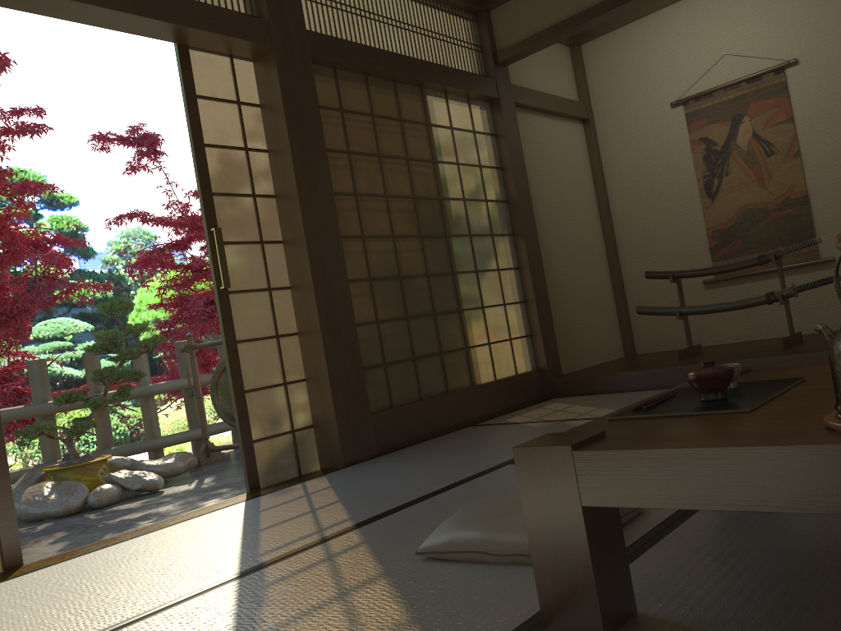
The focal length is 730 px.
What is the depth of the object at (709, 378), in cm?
157.3
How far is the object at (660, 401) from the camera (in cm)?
166.0
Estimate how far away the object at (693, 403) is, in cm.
162.6
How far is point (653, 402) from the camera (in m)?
1.668
